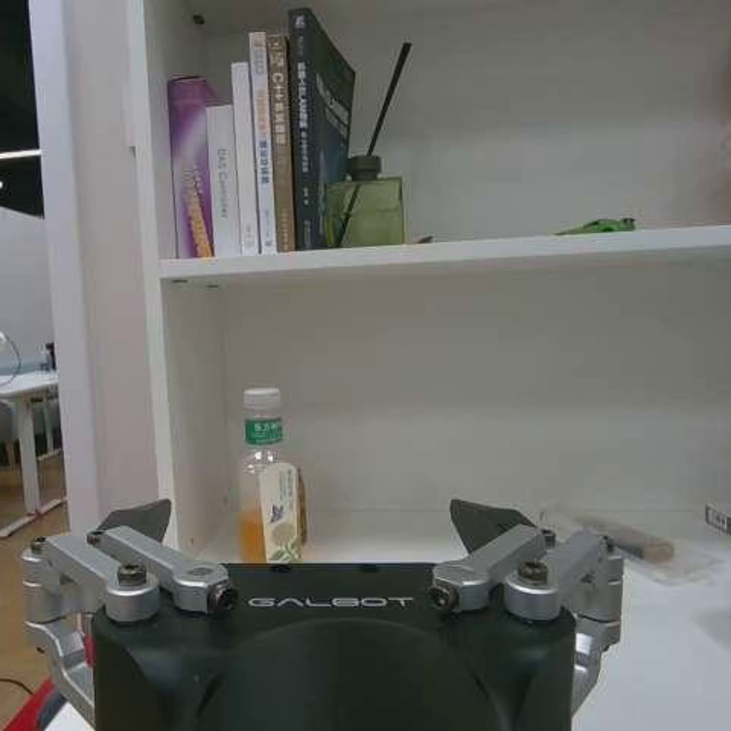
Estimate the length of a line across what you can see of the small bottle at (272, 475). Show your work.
Physical span ≈ 6.2 cm
Opposite edges: (239, 475), (297, 475)
Apparent span = 297 - 239 = 58 px
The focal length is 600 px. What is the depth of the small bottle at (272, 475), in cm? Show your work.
Distance from the camera = focal length * physical span / apparent span = 600 * 6.2 / 58 = 64.1 cm
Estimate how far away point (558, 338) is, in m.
0.796
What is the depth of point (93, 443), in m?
0.905
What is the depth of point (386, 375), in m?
0.837
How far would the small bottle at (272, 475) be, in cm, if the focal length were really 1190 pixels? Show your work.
Distance from the camera = focal length * physical span / apparent span = 1190 * 6.2 / 58 = 127.2 cm
